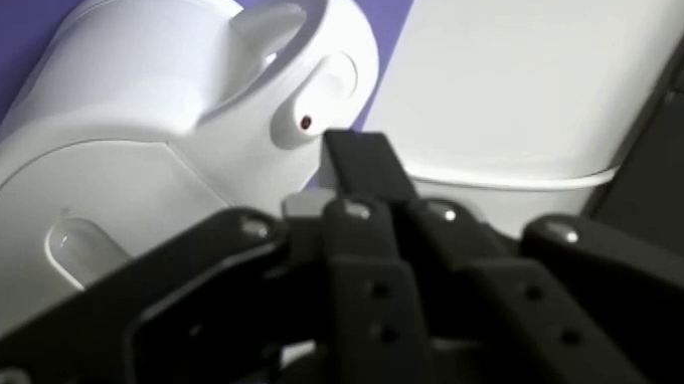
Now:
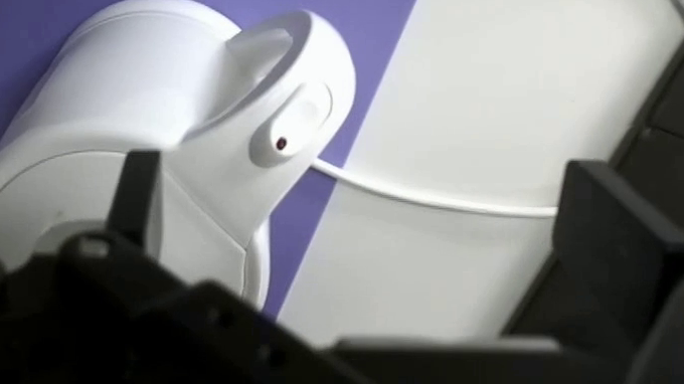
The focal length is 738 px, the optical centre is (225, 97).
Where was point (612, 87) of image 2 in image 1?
[632, 52]
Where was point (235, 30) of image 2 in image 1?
[238, 9]
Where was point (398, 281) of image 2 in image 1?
hidden
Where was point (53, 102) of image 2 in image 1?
[53, 90]
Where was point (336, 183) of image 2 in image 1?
hidden
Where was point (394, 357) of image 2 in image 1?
on the gripper
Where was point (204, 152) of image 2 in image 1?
[221, 136]
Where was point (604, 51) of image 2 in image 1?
[623, 14]
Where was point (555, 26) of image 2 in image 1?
out of view
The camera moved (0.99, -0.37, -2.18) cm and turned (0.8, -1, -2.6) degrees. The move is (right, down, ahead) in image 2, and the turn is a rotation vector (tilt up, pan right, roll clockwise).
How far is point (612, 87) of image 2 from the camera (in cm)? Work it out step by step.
Same point in image 1: (632, 52)
Lens distortion: small
With the camera's turn undone = (632, 52) rotated by (-0.8, 1, 2.6) degrees = (650, 81)
Shift in x = 650 - 612 = 38 px
Pixels from centre = 650 - 225 = 425 px
Depth = (focal length * move right - pixels from centre * move ahead) / shift = (738 * 0.99 - 425 * (-2.18)) / 38 = (730.62 - (-926.5)) / 38 = 1657.12 / 38 = 43.6 cm
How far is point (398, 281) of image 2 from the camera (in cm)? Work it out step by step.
Same point in image 1: hidden, so can't triangulate
Depth by eye ~ 48.9 cm
